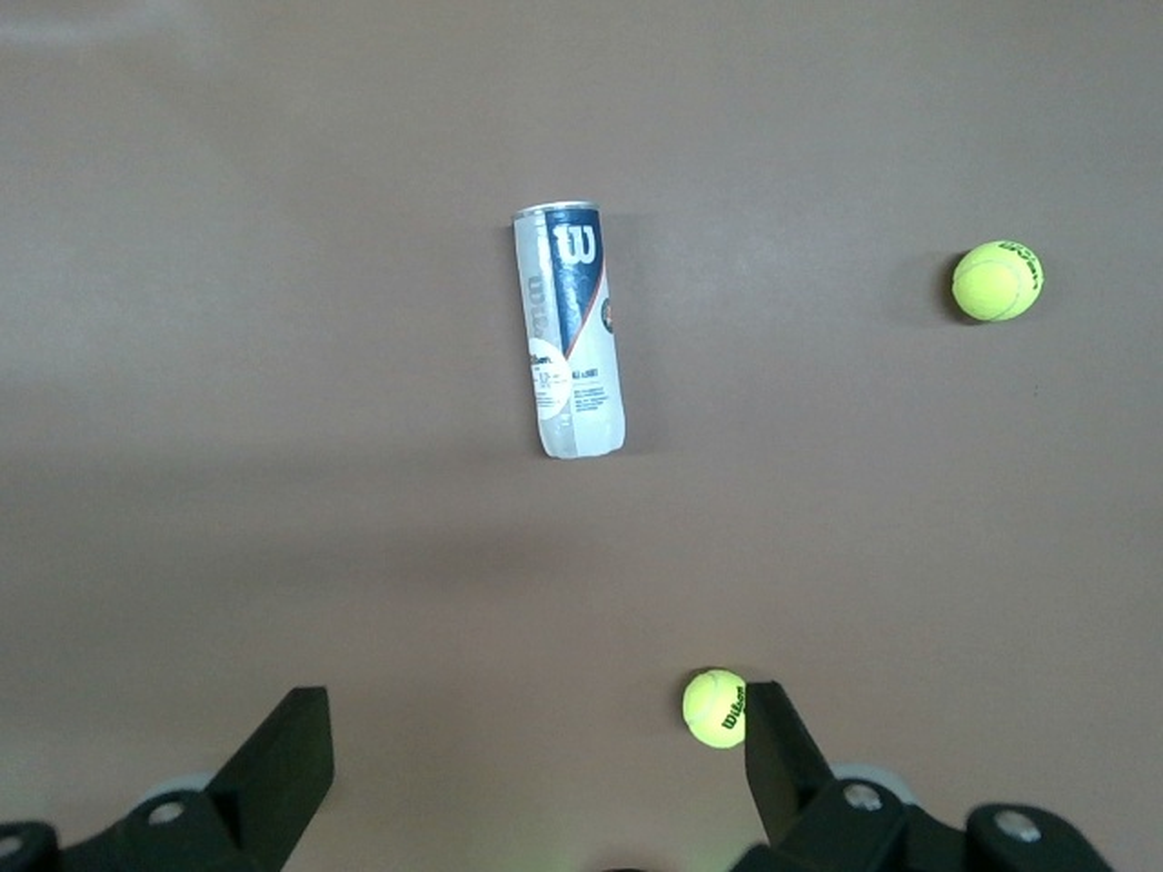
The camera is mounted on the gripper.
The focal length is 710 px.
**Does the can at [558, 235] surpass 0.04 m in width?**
yes

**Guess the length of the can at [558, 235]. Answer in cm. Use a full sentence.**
Measured end to end, the can at [558, 235] is approximately 20.6 cm.

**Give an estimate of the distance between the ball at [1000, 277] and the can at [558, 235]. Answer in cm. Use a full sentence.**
The vector from the ball at [1000, 277] to the can at [558, 235] has a length of 36.5 cm.

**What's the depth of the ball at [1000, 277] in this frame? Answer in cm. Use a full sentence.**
From the lens, the ball at [1000, 277] is about 57.6 cm away.

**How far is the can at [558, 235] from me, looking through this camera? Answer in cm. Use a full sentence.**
From the viewpoint of this photo, the can at [558, 235] is 55.9 cm away.

